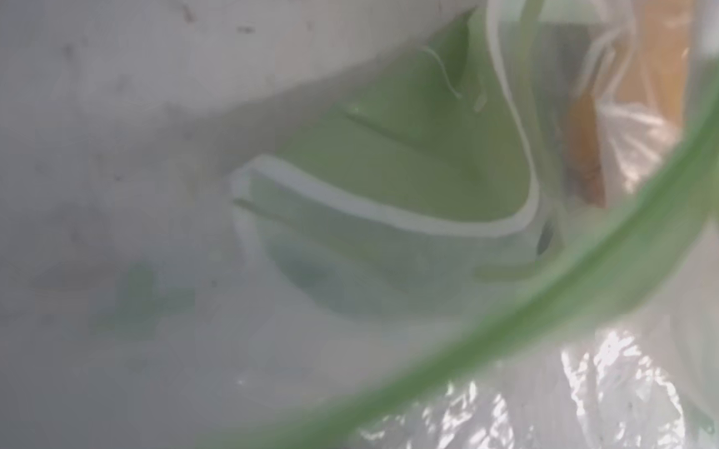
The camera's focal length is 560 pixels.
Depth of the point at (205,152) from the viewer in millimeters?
97 mm
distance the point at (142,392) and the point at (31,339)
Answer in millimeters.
15 mm
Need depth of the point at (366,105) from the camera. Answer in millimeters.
109 mm
